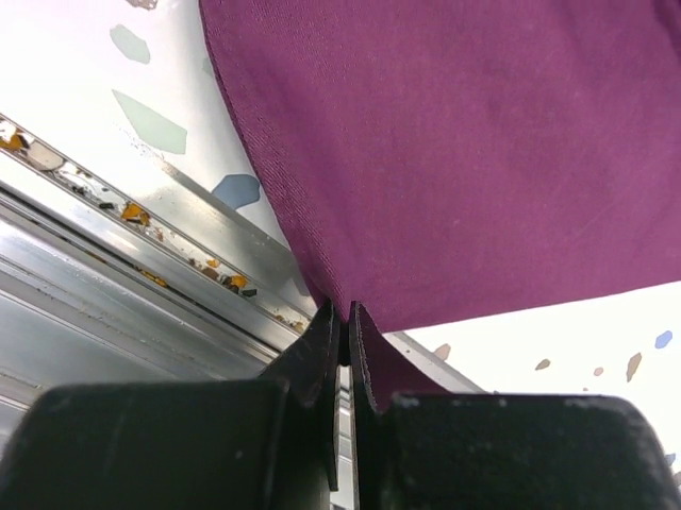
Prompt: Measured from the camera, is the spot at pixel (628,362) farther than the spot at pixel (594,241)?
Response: yes

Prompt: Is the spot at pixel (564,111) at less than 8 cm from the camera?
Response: no

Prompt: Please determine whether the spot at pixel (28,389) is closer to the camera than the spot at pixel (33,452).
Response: no

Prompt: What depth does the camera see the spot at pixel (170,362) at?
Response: approx. 14.4 cm

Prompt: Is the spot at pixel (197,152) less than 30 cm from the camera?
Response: yes

